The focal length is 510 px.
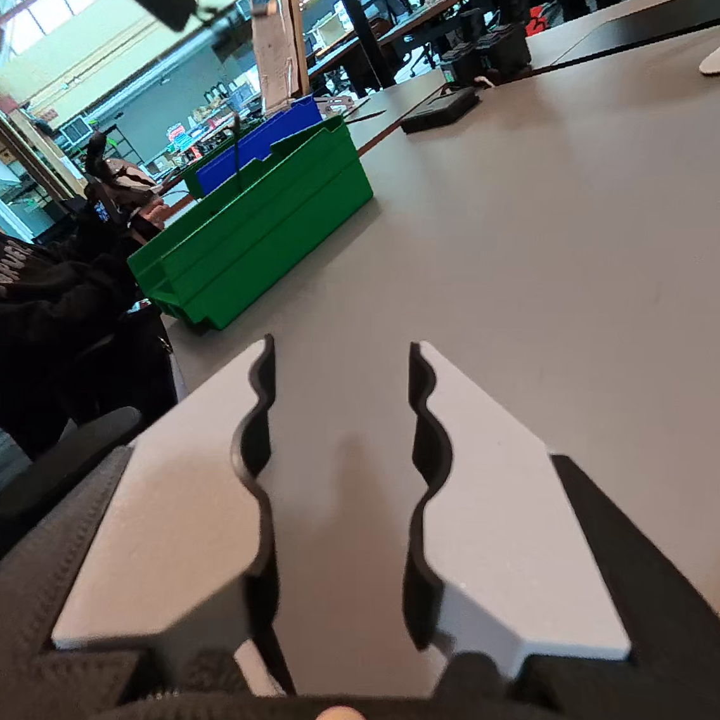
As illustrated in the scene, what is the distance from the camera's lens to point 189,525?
0.247 feet

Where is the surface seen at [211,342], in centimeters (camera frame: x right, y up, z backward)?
(-16.9, 1.8, -57.2)

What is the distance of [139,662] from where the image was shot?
5.8 centimetres

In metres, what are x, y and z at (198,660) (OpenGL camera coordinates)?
(-0.019, -0.035, -0.057)

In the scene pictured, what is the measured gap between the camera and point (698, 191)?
0.314m

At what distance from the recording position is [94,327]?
1.044m

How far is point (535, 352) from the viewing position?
0.278 meters

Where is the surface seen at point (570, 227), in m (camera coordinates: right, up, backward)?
(0.142, 0.089, -0.359)

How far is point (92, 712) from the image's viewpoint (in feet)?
0.172

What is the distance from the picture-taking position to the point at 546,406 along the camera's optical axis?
24.4 cm

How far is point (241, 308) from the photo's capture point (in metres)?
0.587

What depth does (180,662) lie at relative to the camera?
61mm
